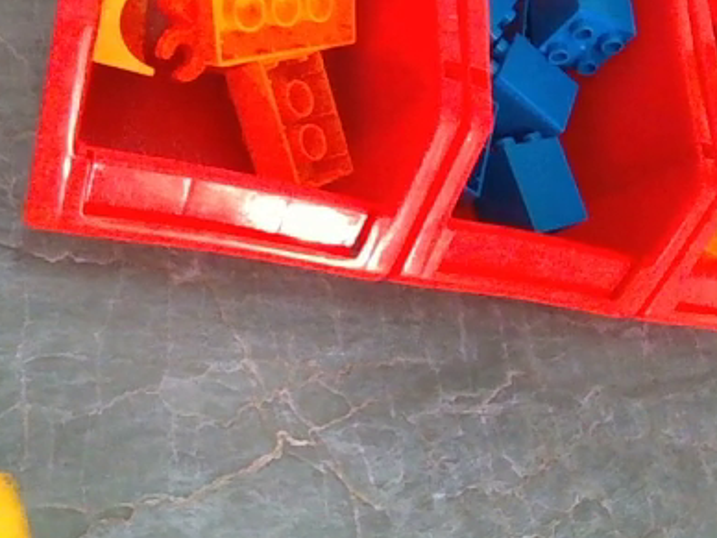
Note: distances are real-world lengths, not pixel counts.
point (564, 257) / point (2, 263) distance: 20.0 centimetres
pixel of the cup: Cup not visible
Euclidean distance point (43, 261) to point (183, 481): 8.5 centimetres
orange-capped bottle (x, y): Can't see any orange-capped bottle
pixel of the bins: (248, 202)
